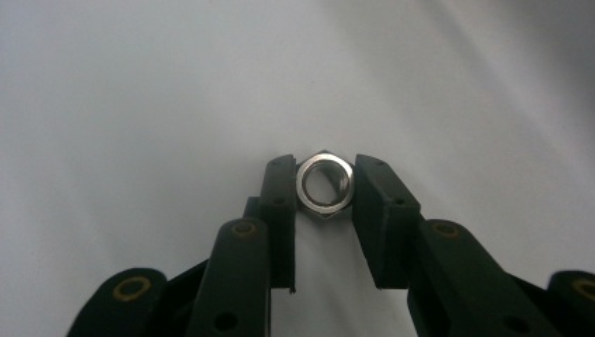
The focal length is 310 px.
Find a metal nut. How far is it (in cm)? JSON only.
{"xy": [324, 163], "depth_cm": 9.3}
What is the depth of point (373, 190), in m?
0.079
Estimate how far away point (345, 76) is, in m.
0.122
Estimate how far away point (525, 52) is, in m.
0.121
